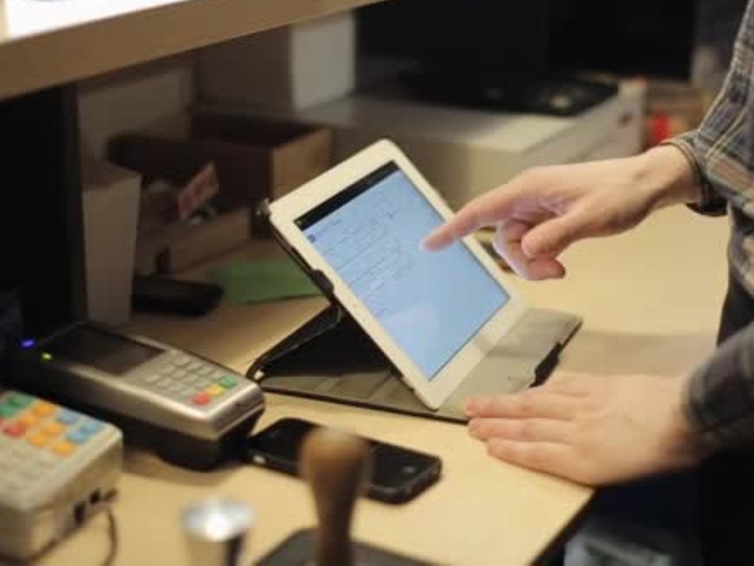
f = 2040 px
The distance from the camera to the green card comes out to 1.71 m.
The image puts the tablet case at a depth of 1.51 m.
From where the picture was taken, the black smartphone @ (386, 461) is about 1.39 m away.
